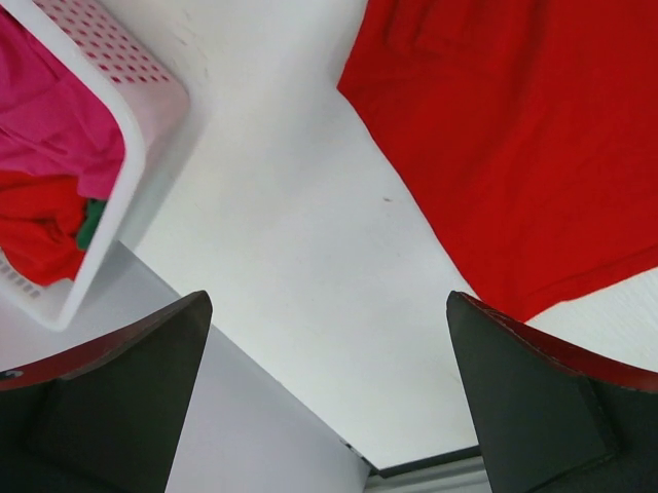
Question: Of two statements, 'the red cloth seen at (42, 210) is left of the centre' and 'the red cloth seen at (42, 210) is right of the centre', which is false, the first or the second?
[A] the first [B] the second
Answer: B

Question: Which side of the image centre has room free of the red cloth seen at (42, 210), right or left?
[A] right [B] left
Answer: A

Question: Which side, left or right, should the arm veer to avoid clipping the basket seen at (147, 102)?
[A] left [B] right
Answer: B

